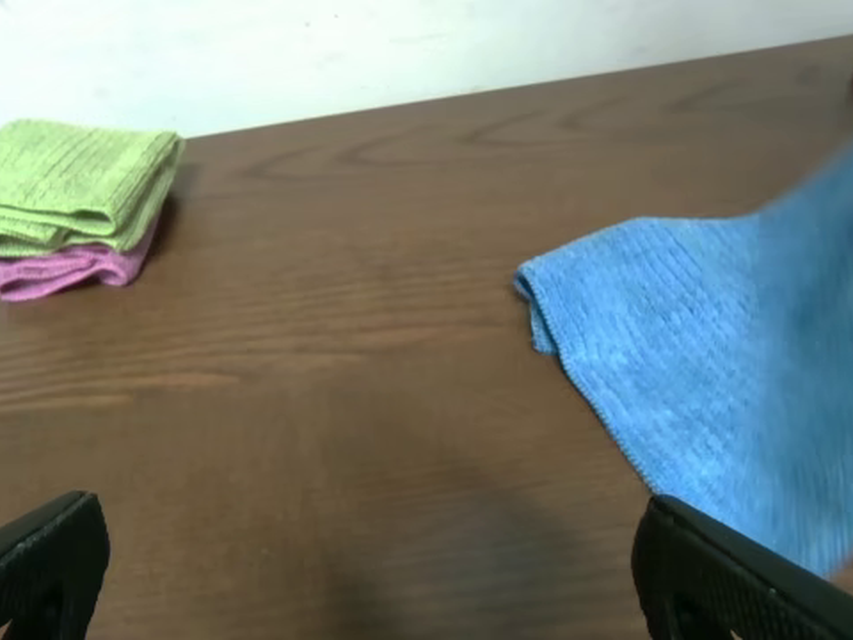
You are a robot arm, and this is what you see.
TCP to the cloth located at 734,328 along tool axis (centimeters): 21.1
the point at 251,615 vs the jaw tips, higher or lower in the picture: lower
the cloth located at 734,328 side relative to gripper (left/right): right
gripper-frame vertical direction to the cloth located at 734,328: down
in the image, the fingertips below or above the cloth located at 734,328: below
